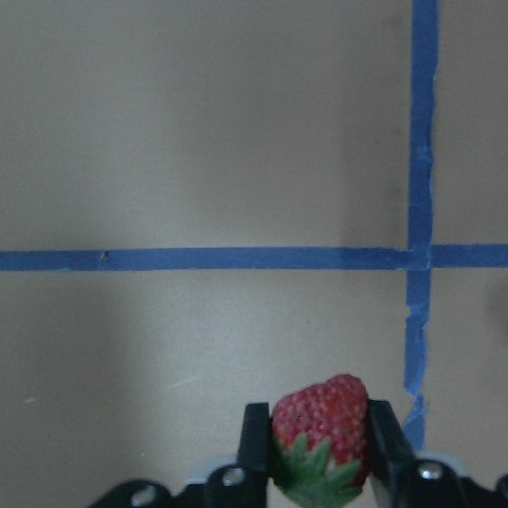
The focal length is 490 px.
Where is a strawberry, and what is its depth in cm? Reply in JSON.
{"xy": [319, 460], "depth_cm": 12.5}
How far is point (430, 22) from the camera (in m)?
0.18
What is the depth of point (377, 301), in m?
0.21
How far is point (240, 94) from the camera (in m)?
0.20
